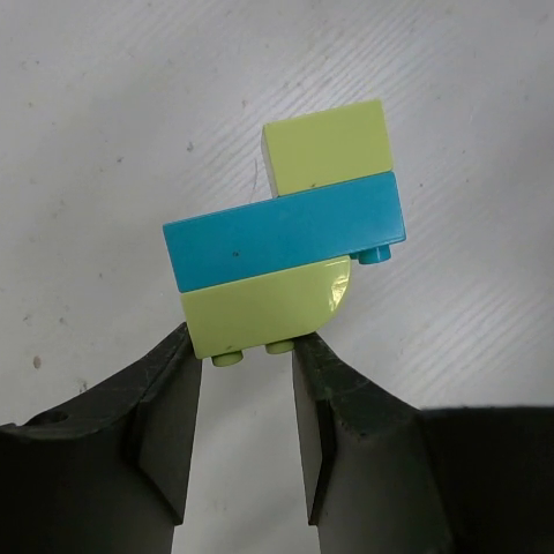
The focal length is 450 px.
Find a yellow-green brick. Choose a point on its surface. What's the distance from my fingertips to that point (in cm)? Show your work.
Where the fingertips would meet: at (245, 332), depth ≈ 14.9 cm
Yellow-green brick: at (337, 144), depth ≈ 11.9 cm
Forward = object depth - fingertip depth = 11.9 - 14.9 = -3.0 cm
Right of the fingertips ≈ 2.5 cm
Down from the fingertips ≈ -5.3 cm
Straight-line distance = √(forward² + right² + down²) = √((-3.0)² + 2.5² + (-5.3)²) = 6.6 cm
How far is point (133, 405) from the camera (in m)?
0.081
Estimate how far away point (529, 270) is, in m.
0.205
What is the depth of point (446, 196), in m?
0.207
